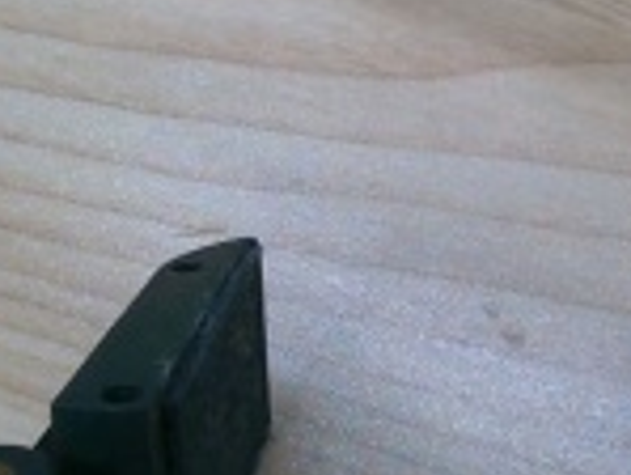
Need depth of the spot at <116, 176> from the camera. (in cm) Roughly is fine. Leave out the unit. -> 13
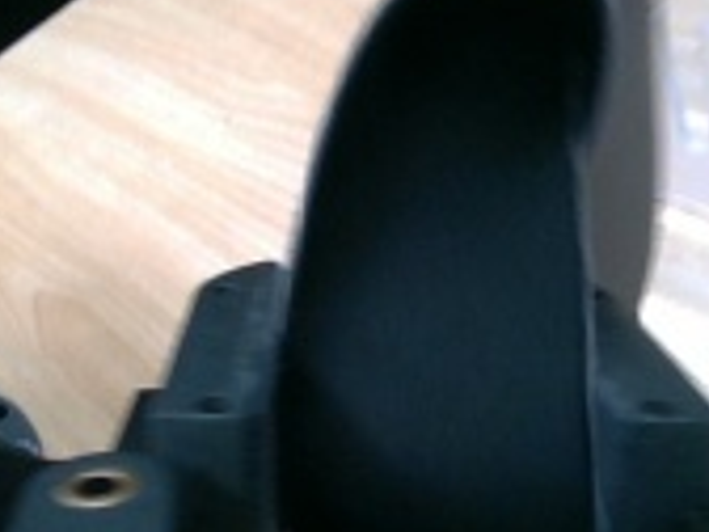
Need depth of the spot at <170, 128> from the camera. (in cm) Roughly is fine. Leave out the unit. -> 39
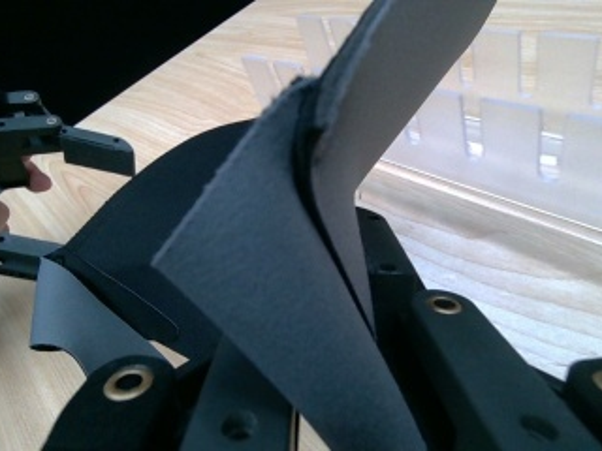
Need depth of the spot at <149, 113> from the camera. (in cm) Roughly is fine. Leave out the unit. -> 45
